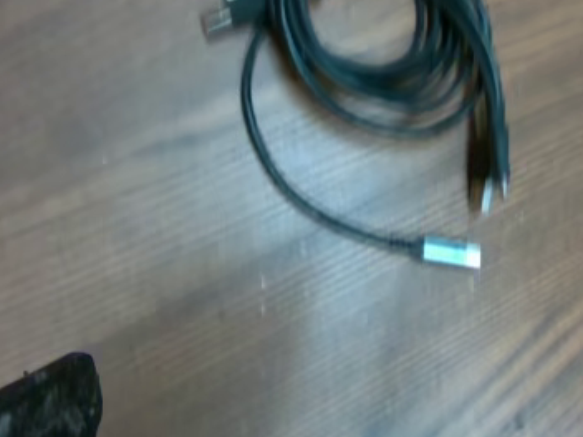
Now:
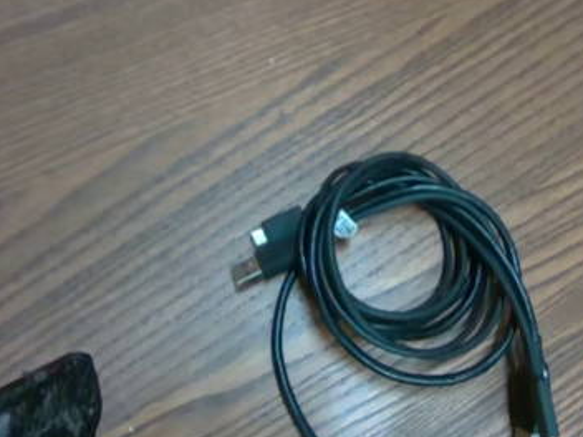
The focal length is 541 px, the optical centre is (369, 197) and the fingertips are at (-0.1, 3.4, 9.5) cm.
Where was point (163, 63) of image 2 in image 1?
out of view
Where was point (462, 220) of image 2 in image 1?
out of view
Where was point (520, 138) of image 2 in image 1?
out of view
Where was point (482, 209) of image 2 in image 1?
out of view
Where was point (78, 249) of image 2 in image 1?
out of view
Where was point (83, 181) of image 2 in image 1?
out of view
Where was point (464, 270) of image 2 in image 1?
[436, 37]
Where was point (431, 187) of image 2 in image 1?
out of view
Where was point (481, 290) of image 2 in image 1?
[451, 56]
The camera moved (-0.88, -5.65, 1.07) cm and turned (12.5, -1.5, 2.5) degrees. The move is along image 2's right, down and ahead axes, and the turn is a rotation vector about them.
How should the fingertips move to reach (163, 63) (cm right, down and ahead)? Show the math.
In image 1: out of view, so can't triangulate
Estimated depth: about 28.8 cm
Right of the camera = (x - centre x) * depth / focal length = (163 - 369) * 28.8 / 541 = -11.0 cm
Down from the camera = (y - centre y) * depth / focal length = (63 - 197) * 28.8 / 541 = -7.1 cm
From the fingertips = (right, down, depth) - fingertips = (-11.0, -7.1, 28.8) - (-0.1, 3.4, 9.5) = (-10.9, -10.5, 19.3) cm
Between the fingers? no
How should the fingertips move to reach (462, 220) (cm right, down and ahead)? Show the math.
In image 1: out of view, so can't triangulate
Estimated depth: about 26.5 cm
Right of the camera = (x - centre x) * depth / focal length = (462 - 369) * 26.5 / 541 = 4.6 cm
Down from the camera = (y - centre y) * depth / focal length = (220 - 197) * 26.5 / 541 = 1.1 cm
From the fingertips = (right, down, depth) - fingertips = (4.6, 1.1, 26.5) - (-0.1, 3.4, 9.5) = (4.7, -2.3, 17.0) cm
Between the fingers? no
